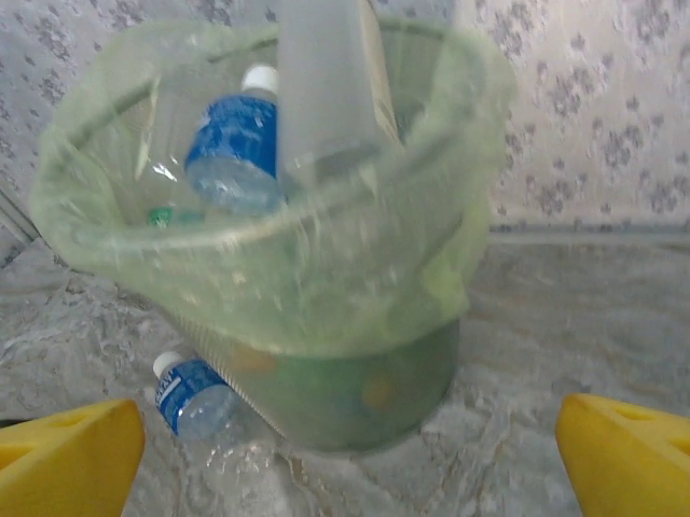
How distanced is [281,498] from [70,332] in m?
0.39

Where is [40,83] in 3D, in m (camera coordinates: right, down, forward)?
(-0.409, -0.235, 0.557)

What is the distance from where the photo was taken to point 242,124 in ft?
0.76

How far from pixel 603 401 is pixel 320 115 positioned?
0.17 metres

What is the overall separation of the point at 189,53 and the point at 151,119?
2.53 inches

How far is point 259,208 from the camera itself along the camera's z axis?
233 mm

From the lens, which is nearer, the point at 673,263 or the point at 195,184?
the point at 195,184

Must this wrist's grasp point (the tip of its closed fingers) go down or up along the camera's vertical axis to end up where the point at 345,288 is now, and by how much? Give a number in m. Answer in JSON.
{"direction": "up", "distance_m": 0.024}

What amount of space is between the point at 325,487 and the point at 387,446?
6.3 centimetres

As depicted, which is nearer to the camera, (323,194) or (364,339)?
(323,194)

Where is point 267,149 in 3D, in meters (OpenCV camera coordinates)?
(-0.043, -0.061, 0.232)

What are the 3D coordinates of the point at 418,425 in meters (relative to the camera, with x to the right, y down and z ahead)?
(0.063, 0.145, 0.363)

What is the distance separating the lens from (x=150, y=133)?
31.6 cm

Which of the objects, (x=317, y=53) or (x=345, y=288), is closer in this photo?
(x=345, y=288)

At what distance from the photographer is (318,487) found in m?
0.36

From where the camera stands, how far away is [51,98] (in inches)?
22.50

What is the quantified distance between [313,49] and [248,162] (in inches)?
2.79

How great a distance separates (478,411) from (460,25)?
357mm

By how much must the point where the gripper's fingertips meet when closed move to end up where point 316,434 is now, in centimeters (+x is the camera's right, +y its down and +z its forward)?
(-2.5, 10.7, 24.6)

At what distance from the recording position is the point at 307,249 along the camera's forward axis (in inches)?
6.08

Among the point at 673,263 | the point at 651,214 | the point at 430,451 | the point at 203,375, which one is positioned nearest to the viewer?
the point at 430,451

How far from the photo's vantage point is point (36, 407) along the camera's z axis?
0.48 meters

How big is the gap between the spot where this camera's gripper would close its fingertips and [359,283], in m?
0.07

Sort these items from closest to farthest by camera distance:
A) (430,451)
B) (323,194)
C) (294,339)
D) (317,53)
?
(323,194)
(294,339)
(317,53)
(430,451)

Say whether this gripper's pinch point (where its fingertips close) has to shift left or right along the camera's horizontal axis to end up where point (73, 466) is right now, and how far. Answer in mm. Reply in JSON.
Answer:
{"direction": "left", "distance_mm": 48}

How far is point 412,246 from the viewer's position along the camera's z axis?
0.520 feet

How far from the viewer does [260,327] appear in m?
0.19
